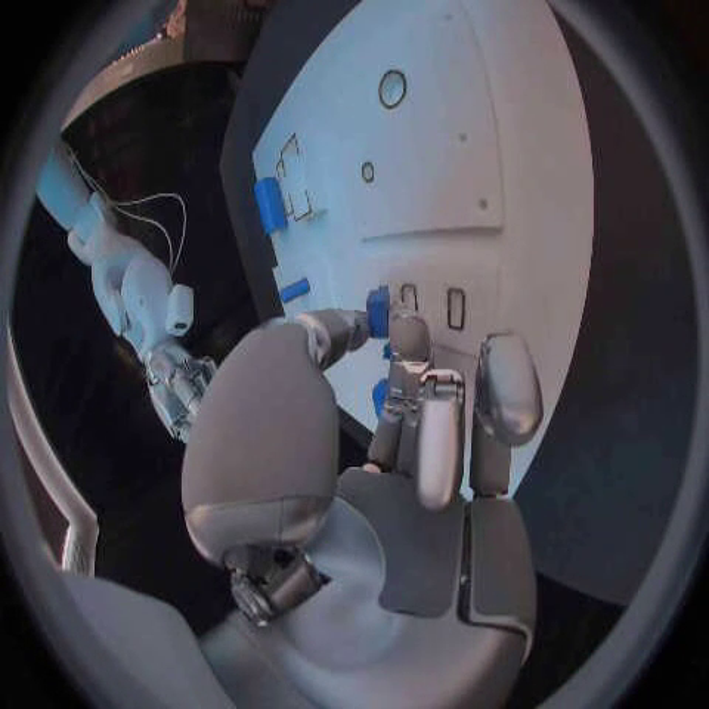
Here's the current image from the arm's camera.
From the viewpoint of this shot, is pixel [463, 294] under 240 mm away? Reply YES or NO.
YES.

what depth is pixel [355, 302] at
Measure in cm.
20 cm.

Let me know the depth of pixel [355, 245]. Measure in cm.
17 cm.

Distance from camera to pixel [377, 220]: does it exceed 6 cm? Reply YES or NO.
YES.

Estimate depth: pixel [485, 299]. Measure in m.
0.11 m.

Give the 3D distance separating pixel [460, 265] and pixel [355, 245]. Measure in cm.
9 cm.

